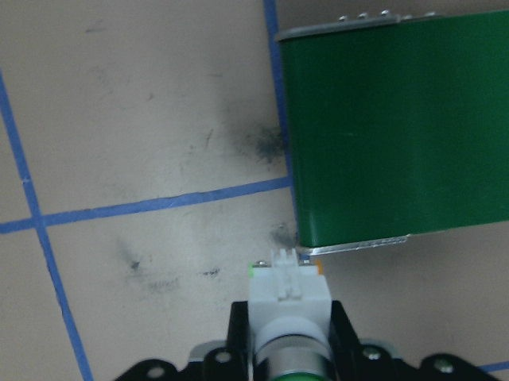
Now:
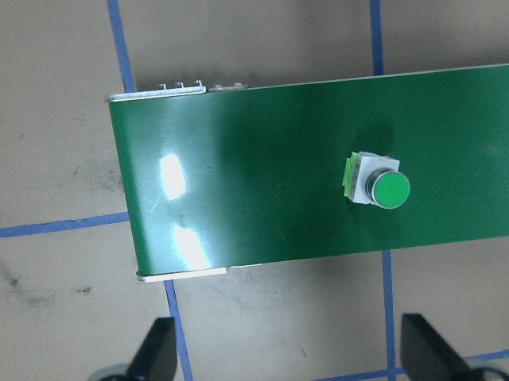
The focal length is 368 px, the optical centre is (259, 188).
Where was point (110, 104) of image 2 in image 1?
[285, 42]
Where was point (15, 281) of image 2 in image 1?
[136, 264]
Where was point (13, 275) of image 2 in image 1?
[134, 258]
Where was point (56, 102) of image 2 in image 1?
[190, 56]
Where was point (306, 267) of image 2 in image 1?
[463, 241]
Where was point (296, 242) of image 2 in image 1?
[493, 203]
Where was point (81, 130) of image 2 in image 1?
[217, 88]
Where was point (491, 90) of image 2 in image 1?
out of view
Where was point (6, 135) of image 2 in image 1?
[133, 96]
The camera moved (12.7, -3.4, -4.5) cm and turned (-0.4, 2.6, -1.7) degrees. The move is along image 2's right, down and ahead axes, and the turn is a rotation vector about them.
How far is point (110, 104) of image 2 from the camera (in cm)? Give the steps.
In image 1: (285, 42)
Lens distortion: small
Without the rotation = (285, 42) rotated by (0.4, -2.6, 1.7) degrees = (273, 40)
Disparity in x = 273 − 110 = 163 px
Pixels from centre = 273 − 259 = 14 px
Depth = (focal length × move right − pixels from centre × move ahead) ÷ disparity = (368 × 12.7 − 14 × (-4.5)) ÷ 163 = (4673.6 − (-63)) ÷ 163 = 4736.6 ÷ 163 = 29.1 cm
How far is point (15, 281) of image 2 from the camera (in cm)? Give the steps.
In image 1: (136, 264)
Lens distortion: small
Without the rotation = (136, 264) rotated by (0.4, -2.6, 1.7) degrees = (115, 259)
Disparity in x = 115 − 15 = 100 px
Pixels from centre = 115 − 259 = -144 px
Depth = (focal length × move right − pixels from centre × move ahead) ÷ disparity = (368 × 12.7 − (-144) × (-4.5)) ÷ 100 = (4673.6 − 648) ÷ 100 = 4025.6 ÷ 100 = 40.3 cm
